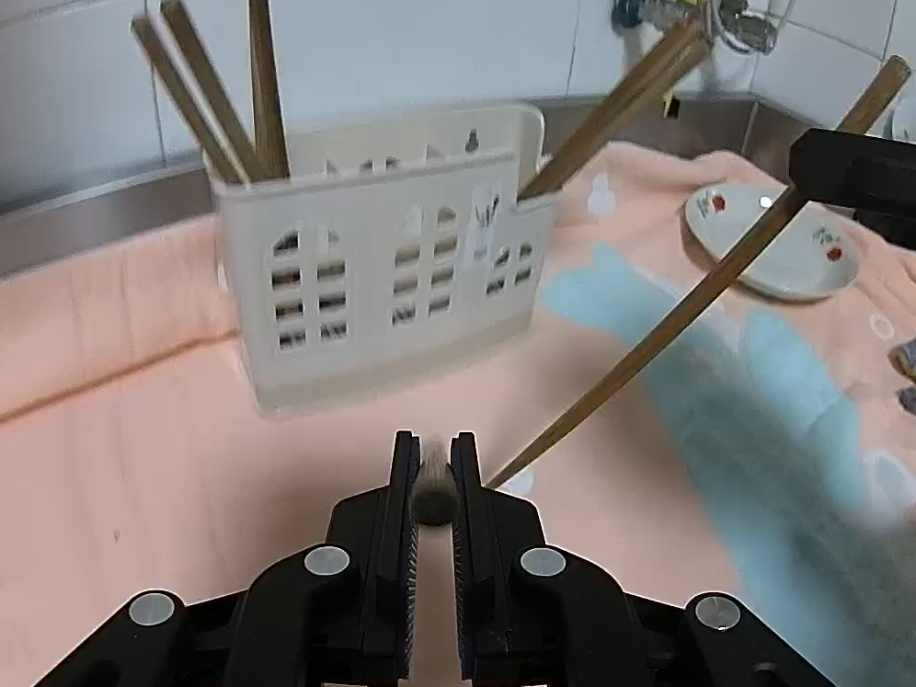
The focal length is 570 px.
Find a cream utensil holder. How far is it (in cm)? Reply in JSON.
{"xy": [385, 273], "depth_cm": 28.4}
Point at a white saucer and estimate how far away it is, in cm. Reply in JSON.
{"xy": [795, 261], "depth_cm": 46.9}
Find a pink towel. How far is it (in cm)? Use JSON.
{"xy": [63, 429], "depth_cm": 28.0}
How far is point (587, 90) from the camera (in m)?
0.47
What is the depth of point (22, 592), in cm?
19.7
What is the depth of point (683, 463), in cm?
29.9
